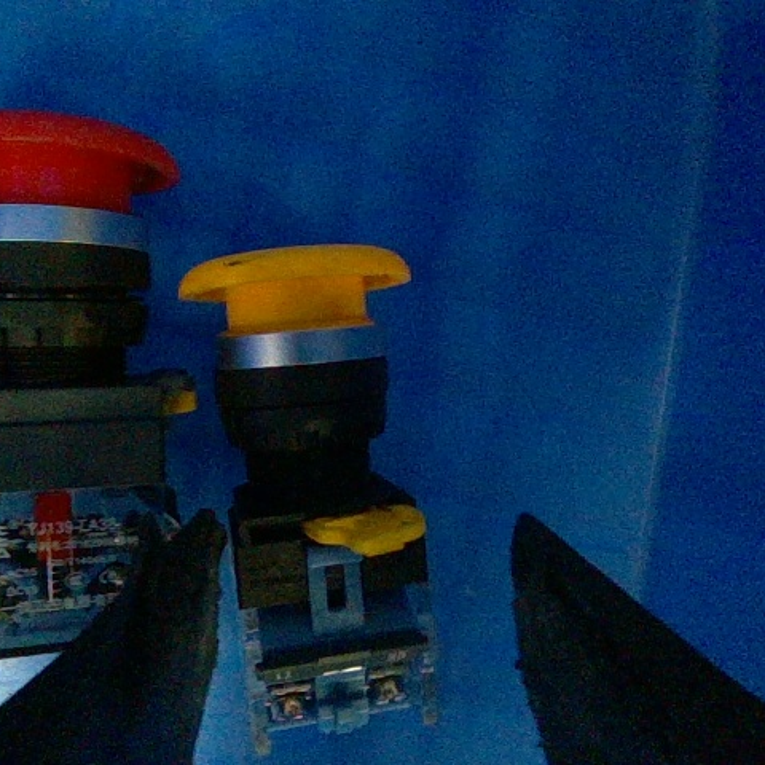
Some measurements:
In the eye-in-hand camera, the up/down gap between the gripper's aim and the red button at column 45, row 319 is 3.0 centimetres up.
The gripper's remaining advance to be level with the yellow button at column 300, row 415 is 1.5 centimetres.
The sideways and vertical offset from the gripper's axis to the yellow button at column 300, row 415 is 0.9 centimetres to the left and 1.3 centimetres up.
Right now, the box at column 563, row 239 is 10.0 centimetres from the gripper tips.
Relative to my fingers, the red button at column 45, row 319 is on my left.
